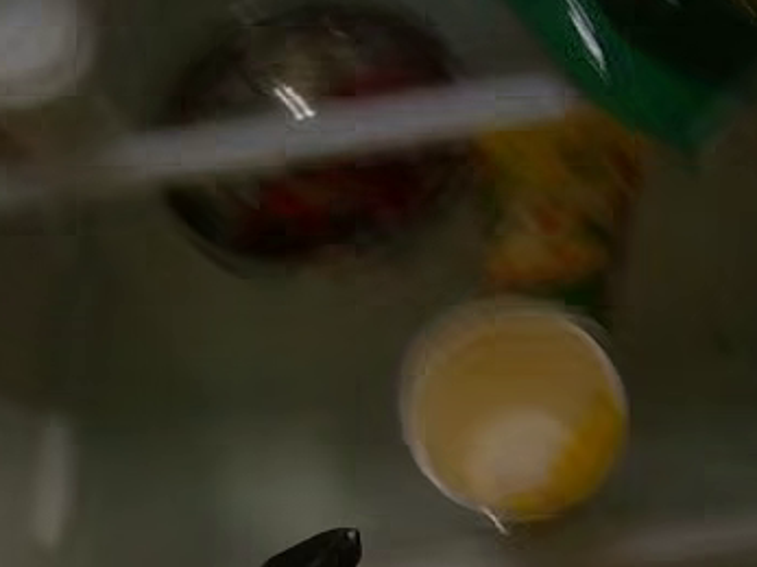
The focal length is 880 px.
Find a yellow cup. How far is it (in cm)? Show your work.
Pixel: (511, 400)
Edge pixels: (414, 457), (610, 360)
Apparent size = sqrt((610 - 414)^2 + (457 - 360)^2) = 219 px
Actual size ≈ 8.4 cm
Distance from the camera = focal length * actual size / apparent size = 880 * 8.4 / 219 = 33.8 cm
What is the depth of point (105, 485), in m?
0.481
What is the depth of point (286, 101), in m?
0.458
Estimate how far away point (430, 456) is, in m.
0.339
